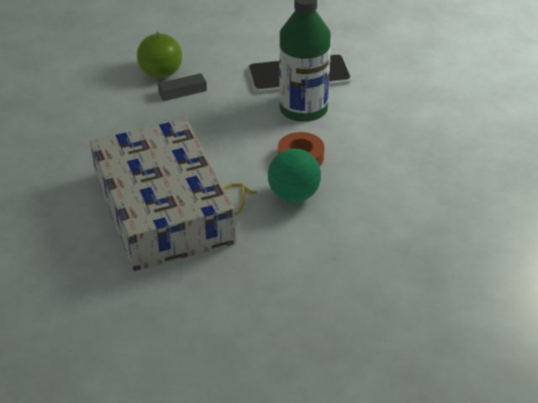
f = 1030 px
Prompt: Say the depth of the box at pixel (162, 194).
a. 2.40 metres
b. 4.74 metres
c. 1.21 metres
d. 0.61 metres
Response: c

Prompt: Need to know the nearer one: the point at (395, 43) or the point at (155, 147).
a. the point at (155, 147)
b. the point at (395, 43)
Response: a

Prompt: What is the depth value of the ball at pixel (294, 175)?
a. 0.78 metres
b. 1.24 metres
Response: b

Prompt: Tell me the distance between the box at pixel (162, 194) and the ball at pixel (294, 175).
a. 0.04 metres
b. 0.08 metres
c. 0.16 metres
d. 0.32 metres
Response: c

